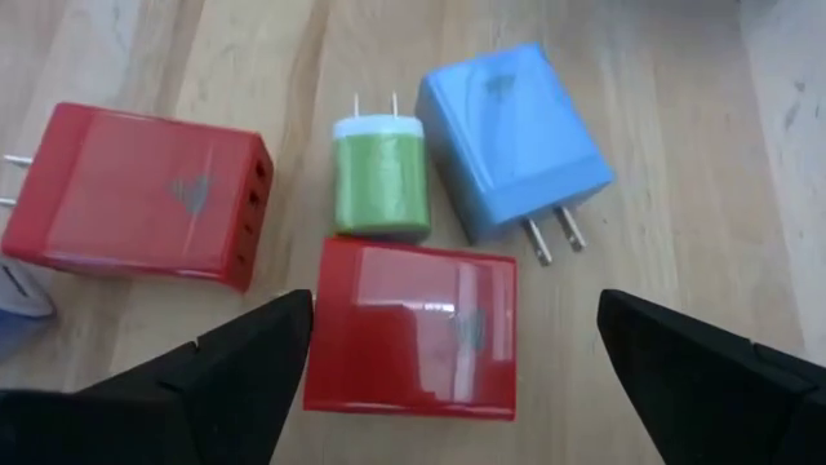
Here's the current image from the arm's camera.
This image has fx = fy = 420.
### Please report the left/right offset of the red block at (142, 200) from the gripper. Use cm. Leave out the unit. Count left as positive.
8.0

### The light blue charger at (511, 147) sideways from the fingers: how far? Use cm. Leave out the unit. Count left as positive.
-1.8

### What advance is still needed to bring the fingertips level with the light blue charger at (511, 147)? Use cm. Leave out the unit.
3.0

### up/down in my cam frame to face the light blue charger at (511, 147)
up

